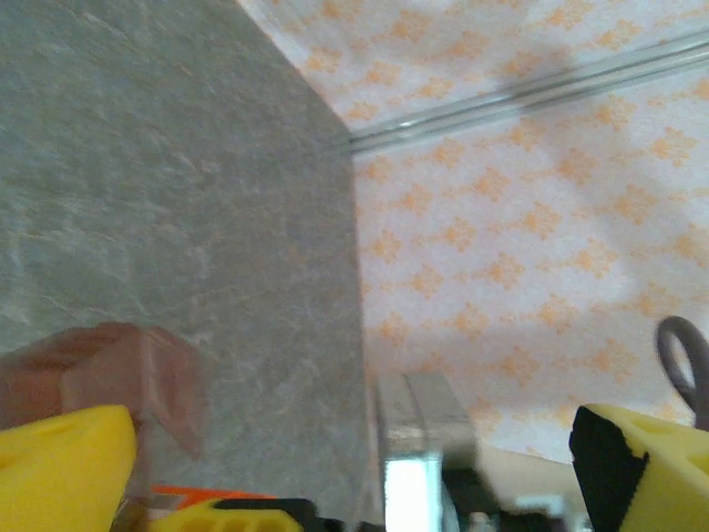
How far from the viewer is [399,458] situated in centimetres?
10.2

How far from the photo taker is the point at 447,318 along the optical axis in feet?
2.253

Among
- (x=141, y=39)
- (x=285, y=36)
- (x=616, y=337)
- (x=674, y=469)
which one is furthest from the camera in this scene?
(x=616, y=337)

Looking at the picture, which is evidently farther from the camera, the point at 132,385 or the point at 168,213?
the point at 168,213

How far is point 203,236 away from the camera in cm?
37.7

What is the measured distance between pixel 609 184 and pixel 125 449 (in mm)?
699

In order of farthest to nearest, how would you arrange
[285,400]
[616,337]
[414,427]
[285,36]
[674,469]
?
[616,337], [285,36], [285,400], [414,427], [674,469]

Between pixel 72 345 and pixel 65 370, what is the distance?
0.017m

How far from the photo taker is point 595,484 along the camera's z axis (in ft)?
0.280

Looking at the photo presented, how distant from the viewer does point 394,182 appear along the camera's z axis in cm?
76.3

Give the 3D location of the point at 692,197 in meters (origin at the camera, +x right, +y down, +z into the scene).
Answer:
(0.462, -0.093, 0.580)

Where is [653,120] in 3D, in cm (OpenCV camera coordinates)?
(43.3, -20.9, 61.4)

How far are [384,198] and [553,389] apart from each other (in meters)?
0.400

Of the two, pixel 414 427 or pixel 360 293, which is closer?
pixel 414 427

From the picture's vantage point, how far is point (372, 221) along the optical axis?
0.768m

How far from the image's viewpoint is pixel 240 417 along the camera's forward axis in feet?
1.272

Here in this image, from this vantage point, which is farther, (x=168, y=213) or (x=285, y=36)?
(x=285, y=36)

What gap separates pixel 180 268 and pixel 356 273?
0.377m

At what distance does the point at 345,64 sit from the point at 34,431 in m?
0.620

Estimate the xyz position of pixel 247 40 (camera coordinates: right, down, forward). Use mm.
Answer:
(-115, -257, 492)

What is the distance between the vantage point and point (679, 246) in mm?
577

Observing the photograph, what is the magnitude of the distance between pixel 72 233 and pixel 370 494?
534 mm

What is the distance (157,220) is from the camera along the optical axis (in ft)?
1.088
